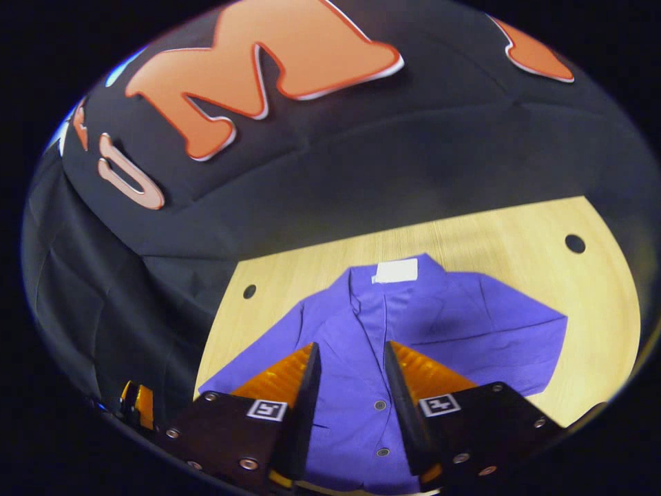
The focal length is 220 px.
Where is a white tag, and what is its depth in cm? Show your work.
Pixel: (399, 271)
Edges: (376, 273), (417, 269)
Size in pixels = √((417 - 376)² + (273 - 269)²) = 41 px
True size ≈ 8.4 cm
Depth = focal length × true size / size in pixels = 220 × 8.4 / 41 = 45.1 cm
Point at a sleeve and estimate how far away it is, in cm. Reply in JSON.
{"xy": [276, 343], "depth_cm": 43.8}
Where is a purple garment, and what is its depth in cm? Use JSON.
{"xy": [456, 315], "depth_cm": 32.8}
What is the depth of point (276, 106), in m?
0.221
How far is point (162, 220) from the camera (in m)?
0.458
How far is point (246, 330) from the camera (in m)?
0.510
